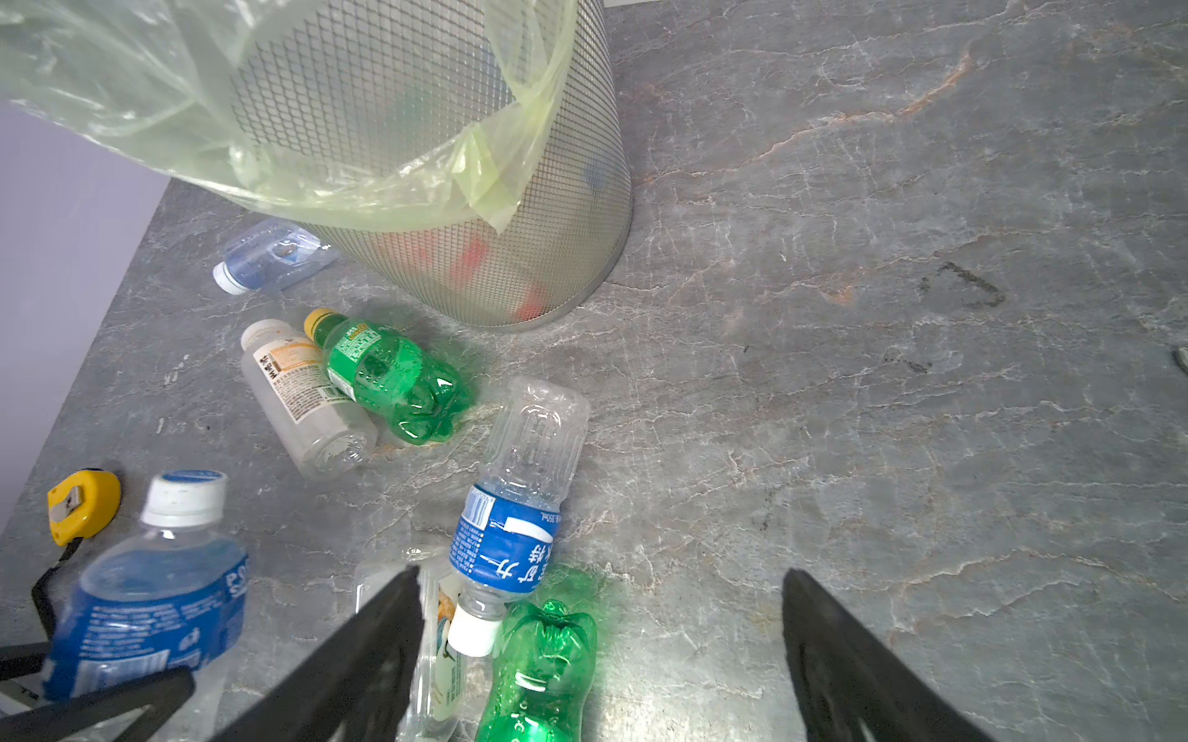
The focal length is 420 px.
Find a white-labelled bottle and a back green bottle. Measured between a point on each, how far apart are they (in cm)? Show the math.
White-labelled bottle: pixel (323, 426), depth ≈ 31.5 cm
Back green bottle: pixel (381, 369), depth ≈ 31.0 cm
Gap in the image plane ≈ 6.1 cm
Depth gap = 31.5 − 31.0 = 0.5 cm
Total distance = √(gap in the image plane² + depth gap²) = √(6.1² + 0.5²) = 6.1 cm
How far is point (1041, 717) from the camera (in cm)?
22.0
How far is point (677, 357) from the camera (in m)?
0.32
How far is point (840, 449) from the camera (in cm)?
27.6
